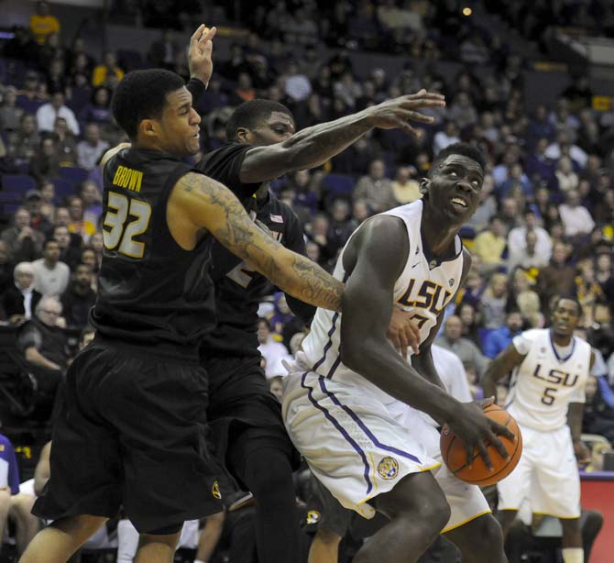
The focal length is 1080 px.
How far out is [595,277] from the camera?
14055mm

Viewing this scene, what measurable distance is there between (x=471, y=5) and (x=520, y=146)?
18.2 ft

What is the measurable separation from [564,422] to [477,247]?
20.0 feet

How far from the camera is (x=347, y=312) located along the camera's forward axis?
12.7ft

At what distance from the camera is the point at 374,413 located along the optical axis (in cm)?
407

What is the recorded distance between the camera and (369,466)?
3891mm

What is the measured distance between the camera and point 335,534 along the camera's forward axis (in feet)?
16.7

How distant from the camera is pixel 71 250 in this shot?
10.6 metres

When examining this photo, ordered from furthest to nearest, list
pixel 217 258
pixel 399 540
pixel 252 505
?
pixel 252 505, pixel 217 258, pixel 399 540

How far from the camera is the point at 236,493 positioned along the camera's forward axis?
7.94 metres

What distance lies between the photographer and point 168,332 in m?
3.79

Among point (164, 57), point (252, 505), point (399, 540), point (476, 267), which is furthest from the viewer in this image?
point (164, 57)

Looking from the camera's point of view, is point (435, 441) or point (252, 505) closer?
point (435, 441)

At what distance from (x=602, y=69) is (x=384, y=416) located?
19.6 meters

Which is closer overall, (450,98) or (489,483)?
(489,483)

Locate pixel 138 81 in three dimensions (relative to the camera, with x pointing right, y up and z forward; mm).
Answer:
(-599, 714, 3838)

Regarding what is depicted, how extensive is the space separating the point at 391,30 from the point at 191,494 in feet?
55.8

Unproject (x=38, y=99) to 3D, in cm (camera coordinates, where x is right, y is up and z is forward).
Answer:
(-348, 236, 1395)

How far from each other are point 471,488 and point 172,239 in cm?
159

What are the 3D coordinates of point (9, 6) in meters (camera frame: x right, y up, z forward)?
(-4.94, 4.56, 17.88)

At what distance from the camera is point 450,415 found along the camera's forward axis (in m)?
3.86

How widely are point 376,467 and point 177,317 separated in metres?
0.89
